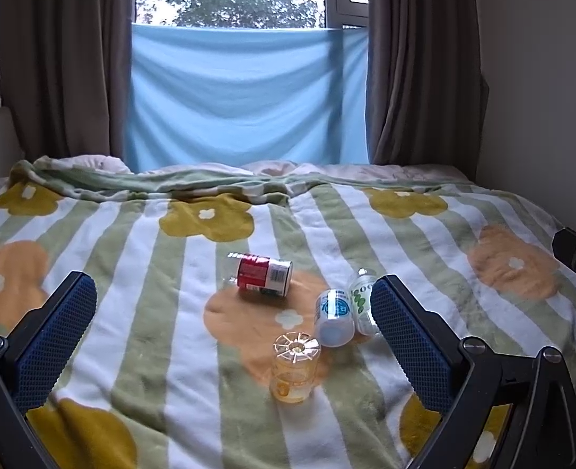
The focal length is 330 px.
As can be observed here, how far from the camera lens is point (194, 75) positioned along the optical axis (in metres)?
1.20

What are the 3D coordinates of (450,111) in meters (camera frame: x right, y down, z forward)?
(0.777, -0.525, 1.314)

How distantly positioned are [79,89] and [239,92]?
65.9cm

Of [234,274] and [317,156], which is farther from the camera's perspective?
[317,156]

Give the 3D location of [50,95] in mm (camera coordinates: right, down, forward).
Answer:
(-888, -503, 911)

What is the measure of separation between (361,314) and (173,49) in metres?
1.23

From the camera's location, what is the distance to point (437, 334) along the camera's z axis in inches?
3.36

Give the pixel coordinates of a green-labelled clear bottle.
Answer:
(363, 301)

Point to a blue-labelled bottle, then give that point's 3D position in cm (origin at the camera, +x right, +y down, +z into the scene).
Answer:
[334,316], at (7.0, 11.9, 46.0)

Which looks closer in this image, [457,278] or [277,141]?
[457,278]

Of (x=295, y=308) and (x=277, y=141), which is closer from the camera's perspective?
(x=295, y=308)

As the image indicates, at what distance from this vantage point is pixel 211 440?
1.041ft

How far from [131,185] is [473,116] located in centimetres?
146.7

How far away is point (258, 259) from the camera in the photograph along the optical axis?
59.2 cm

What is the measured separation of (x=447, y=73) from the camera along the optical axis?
1.23 metres

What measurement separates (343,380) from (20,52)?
4.782 feet

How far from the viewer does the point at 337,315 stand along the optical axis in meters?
0.46

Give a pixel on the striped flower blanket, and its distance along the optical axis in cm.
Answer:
(140, 271), 60.9 cm

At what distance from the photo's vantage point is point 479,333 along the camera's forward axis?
48.8 centimetres

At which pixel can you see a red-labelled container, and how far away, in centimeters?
[262, 275], 58.0 centimeters

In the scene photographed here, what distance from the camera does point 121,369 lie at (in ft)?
1.27

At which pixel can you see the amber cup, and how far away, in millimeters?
[295, 368], 368 millimeters
